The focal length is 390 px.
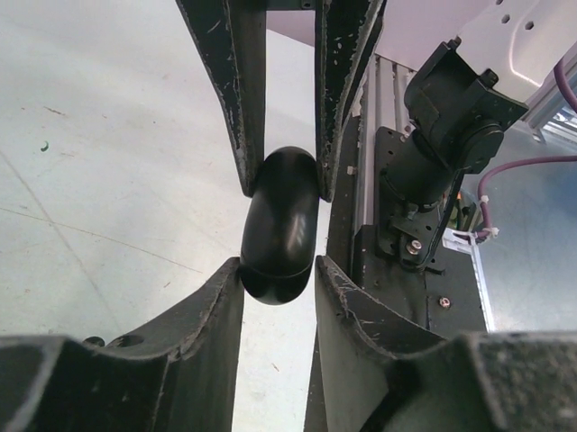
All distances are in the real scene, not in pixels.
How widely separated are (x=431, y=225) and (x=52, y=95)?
382 millimetres

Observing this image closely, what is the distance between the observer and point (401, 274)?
1.134ft

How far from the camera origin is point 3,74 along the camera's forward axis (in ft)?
1.149

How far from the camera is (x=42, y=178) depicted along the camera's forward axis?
29.5cm

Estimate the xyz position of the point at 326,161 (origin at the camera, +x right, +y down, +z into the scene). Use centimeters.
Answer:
(1.3, -1.9, 13.6)

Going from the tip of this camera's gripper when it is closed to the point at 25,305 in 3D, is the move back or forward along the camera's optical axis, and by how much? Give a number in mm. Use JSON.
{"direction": "forward", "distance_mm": 86}

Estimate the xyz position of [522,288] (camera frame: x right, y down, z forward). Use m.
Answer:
(0.234, 0.072, 0.387)

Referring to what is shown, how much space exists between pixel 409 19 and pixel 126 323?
22.73 inches

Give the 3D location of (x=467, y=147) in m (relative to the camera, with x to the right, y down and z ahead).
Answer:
(0.144, -0.056, 0.313)

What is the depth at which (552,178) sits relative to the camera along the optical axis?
55.2 centimetres

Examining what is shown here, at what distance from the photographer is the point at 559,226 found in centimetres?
48.2

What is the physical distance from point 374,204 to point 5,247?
1.019 feet

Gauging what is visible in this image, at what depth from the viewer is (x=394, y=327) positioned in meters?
0.082

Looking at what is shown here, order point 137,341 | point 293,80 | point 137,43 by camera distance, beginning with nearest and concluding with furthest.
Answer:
point 137,341
point 137,43
point 293,80

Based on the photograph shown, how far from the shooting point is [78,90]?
36.9cm

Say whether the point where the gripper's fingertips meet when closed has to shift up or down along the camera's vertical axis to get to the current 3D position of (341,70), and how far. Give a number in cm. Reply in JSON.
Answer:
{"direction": "up", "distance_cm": 6.1}

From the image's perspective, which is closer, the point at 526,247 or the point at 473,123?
the point at 473,123

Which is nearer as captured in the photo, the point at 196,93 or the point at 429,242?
the point at 429,242

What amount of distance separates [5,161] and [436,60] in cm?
35.6

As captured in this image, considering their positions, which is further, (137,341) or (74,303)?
(74,303)

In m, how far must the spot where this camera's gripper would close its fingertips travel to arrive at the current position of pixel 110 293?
0.161

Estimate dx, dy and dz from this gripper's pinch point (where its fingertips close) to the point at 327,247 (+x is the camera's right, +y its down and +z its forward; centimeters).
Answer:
(4.0, 1.1, 20.1)

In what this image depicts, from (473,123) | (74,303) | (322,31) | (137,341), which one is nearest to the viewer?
(137,341)

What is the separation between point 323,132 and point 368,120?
1.290 feet

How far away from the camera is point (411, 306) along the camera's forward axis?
32.8cm

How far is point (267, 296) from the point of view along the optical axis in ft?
0.402

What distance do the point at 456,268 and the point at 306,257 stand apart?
294 mm
